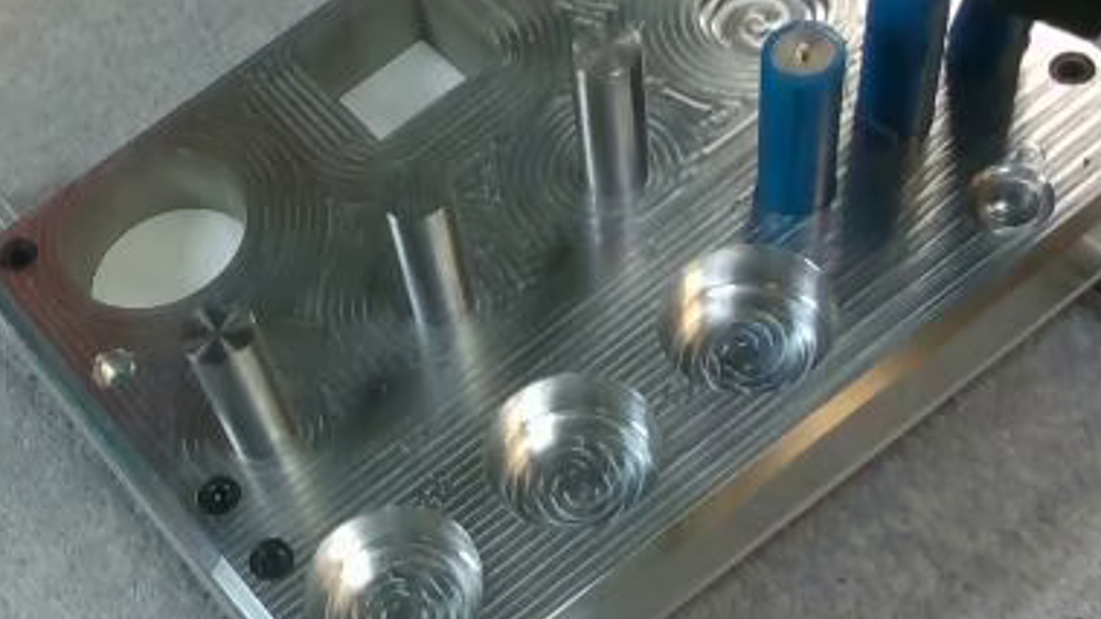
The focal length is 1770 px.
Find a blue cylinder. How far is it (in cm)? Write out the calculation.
Location: (803, 56)
Opposite edges: (758, 115), (836, 120)
Size in the image = sqrt((836 - 758)^2 + (120 - 115)^2) = 78 px
Real size ≈ 1.7 cm
Depth = focal length * real size / size in the image = 1770 * 1.7 / 78 = 38.6 cm
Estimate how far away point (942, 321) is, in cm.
40.5
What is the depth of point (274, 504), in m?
0.41
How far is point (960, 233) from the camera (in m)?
0.41
